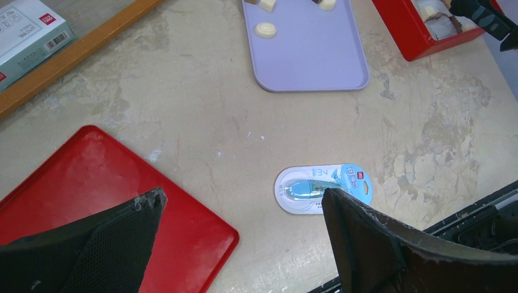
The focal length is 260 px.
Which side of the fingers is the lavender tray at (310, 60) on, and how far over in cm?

right: 9.1 centimeters

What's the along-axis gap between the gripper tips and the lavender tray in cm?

34.3 centimeters

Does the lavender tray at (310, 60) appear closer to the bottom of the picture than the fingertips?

no

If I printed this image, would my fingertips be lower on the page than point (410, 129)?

yes

